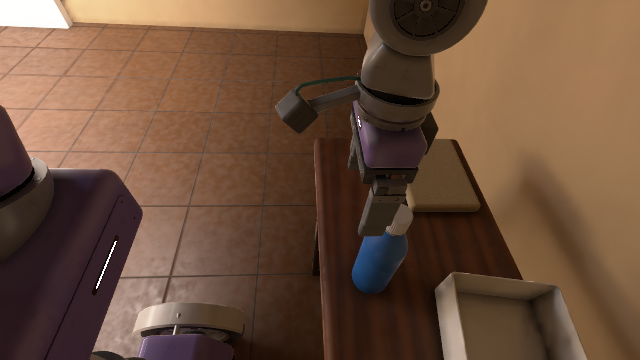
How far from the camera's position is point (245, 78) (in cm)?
233.3

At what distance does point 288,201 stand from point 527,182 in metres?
1.093

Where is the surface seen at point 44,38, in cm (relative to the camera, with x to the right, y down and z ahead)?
(-227.6, -116.9, 250.9)

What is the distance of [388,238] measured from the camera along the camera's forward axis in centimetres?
42.4

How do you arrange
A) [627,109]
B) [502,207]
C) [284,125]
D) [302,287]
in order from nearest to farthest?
[627,109] → [502,207] → [302,287] → [284,125]

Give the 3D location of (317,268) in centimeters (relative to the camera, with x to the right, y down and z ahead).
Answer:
(-1.1, 38.3, 131.5)

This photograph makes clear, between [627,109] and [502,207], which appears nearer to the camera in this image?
[627,109]

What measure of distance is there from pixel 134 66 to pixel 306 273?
2112 millimetres

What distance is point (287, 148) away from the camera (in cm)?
188.9

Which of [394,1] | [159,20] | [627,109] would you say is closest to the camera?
[394,1]

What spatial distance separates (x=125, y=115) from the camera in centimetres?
198.5

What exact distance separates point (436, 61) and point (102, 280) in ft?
4.870

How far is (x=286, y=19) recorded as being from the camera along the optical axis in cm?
278.2

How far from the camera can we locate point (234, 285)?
1.338 metres

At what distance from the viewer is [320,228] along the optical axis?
639 millimetres

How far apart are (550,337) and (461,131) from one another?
84.3cm

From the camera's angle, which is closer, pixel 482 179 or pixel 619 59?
pixel 619 59

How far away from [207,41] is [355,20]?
1349 mm

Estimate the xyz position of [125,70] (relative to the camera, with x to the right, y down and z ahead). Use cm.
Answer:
(-147.2, -82.9, 229.9)

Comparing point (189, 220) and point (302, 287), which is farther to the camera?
point (189, 220)

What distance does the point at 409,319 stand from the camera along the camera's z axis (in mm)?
529

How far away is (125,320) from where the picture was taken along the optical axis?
1223 mm

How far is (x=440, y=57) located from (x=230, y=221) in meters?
1.265
